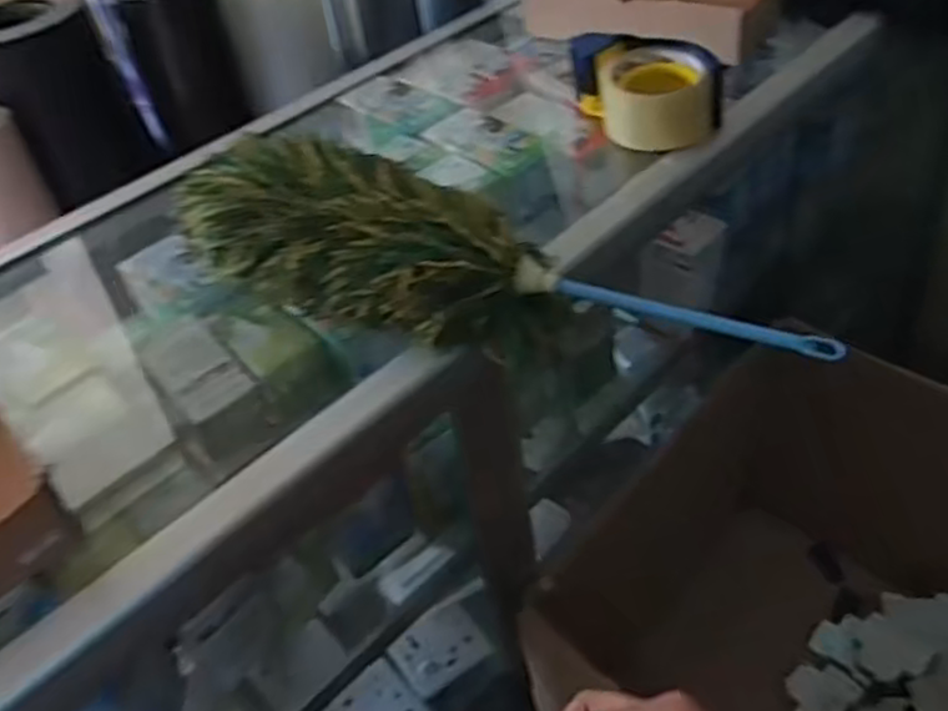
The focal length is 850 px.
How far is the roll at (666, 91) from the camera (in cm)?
73.9
